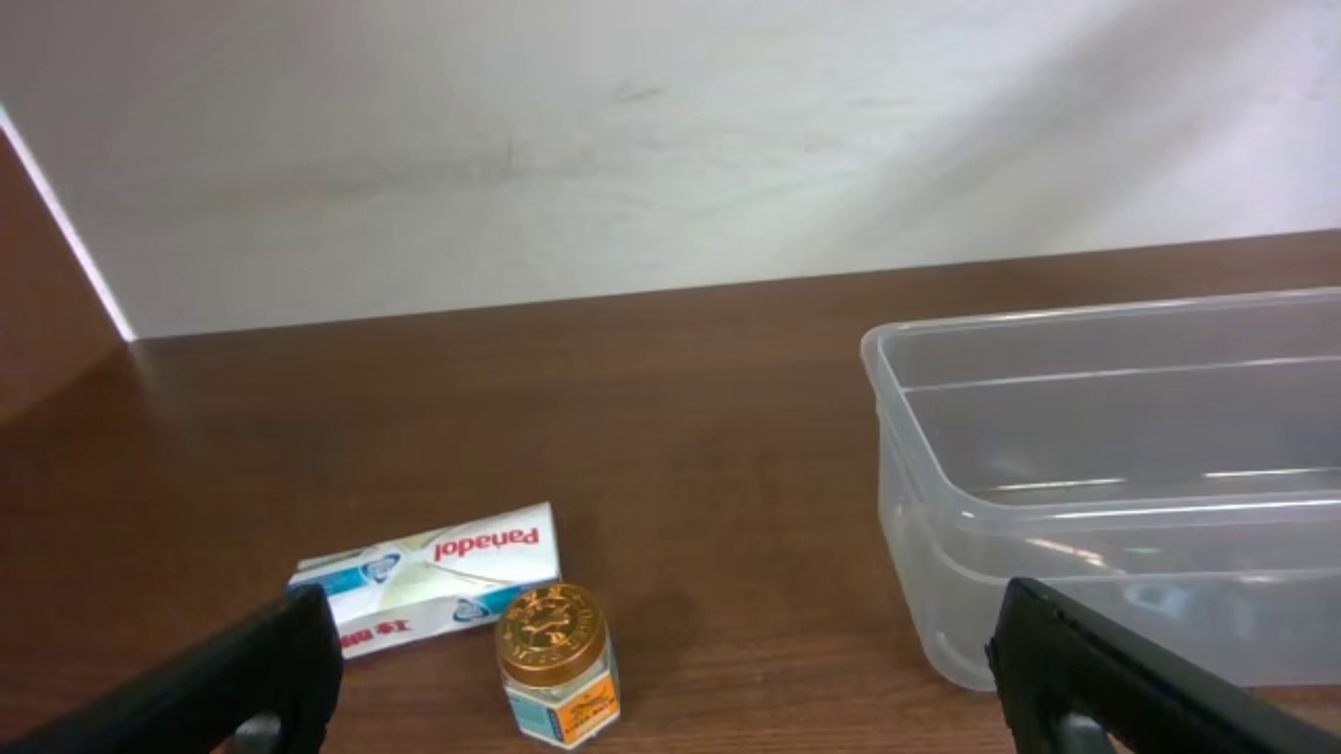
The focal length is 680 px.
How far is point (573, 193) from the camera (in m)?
0.589
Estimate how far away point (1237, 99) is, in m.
0.547
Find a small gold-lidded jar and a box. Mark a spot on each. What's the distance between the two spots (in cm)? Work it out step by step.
Small gold-lidded jar: at (556, 652), depth ≈ 23.5 cm
Box: at (415, 587), depth ≈ 29.6 cm
Gap across the image ≈ 7.2 cm
Depth gap = 29.6 - 23.5 = 6.1 cm
Total distance = √(gap across the image² + depth gap²) = √(7.2² + 6.1²) = 9.4 cm
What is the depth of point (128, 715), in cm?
6.1
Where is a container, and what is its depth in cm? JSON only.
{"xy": [1111, 436], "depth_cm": 32.4}
